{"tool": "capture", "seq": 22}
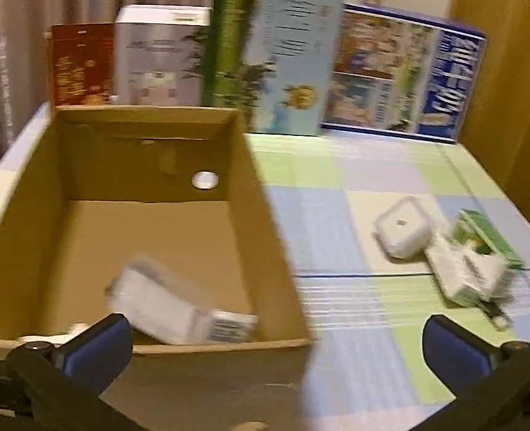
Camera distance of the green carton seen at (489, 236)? 48.3cm
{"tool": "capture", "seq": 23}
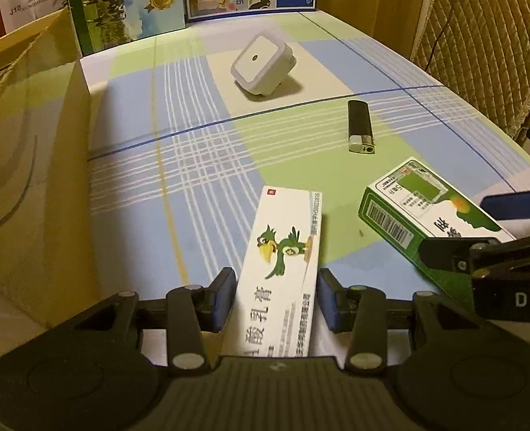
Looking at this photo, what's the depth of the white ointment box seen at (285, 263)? 14.7cm
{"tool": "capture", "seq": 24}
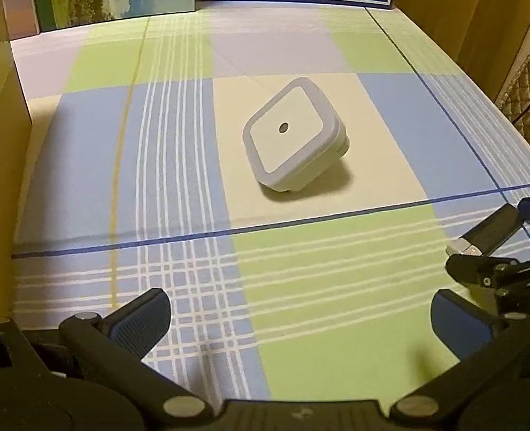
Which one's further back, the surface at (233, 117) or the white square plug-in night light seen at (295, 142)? the surface at (233, 117)
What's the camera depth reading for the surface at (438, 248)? 25.0cm
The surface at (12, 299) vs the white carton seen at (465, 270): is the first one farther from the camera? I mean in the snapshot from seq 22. no
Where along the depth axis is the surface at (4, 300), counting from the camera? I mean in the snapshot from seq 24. 19.3cm
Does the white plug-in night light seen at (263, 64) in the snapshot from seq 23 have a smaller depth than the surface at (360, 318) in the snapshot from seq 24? no
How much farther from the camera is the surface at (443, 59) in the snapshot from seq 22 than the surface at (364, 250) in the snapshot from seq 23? 53.4cm
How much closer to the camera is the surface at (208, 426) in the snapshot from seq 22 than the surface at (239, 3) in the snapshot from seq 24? 18.6cm
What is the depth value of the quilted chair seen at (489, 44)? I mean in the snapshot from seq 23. 51.9cm
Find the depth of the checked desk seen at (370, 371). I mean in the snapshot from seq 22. 39.4cm
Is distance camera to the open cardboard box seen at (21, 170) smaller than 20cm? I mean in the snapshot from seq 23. yes
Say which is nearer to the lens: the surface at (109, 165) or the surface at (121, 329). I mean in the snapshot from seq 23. the surface at (121, 329)
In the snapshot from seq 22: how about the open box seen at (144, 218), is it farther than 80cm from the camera no
